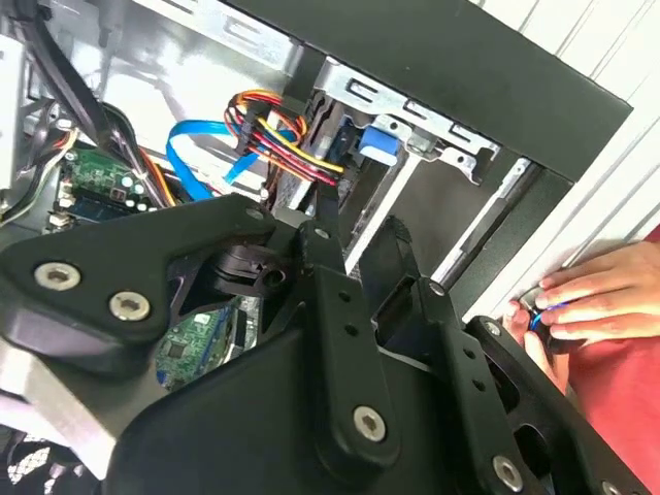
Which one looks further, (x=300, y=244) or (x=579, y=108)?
(x=579, y=108)

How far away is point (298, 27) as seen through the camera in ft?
0.450

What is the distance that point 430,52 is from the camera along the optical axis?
0.475 feet

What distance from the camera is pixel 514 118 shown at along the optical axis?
160 mm

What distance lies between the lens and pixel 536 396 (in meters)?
0.096

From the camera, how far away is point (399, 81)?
14.9 centimetres

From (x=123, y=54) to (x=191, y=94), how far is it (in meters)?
0.051

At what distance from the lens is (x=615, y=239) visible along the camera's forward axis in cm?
42.9

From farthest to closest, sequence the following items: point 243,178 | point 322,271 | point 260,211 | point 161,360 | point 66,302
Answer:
point 161,360 > point 243,178 > point 260,211 > point 322,271 > point 66,302

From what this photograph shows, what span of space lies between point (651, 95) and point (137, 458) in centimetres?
44.4

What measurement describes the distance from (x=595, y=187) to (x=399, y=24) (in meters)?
0.341

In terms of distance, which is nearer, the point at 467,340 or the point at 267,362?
the point at 267,362

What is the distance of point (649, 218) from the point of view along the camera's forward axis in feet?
1.364

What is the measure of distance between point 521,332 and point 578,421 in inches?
15.04

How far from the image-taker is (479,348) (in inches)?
3.83

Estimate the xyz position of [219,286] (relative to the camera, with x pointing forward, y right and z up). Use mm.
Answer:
(103, -27, -10)

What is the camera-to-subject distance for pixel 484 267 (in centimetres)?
19.9

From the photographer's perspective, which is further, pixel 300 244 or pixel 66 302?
pixel 300 244

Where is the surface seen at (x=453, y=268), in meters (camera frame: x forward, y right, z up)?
(0.205, 0.063, -0.012)

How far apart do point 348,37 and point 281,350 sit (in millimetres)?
112

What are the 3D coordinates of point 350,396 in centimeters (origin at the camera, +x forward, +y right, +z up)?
(6.5, 0.4, -2.4)

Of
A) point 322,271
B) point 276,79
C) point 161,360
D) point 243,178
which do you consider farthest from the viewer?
point 161,360

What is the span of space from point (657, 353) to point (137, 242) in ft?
2.337
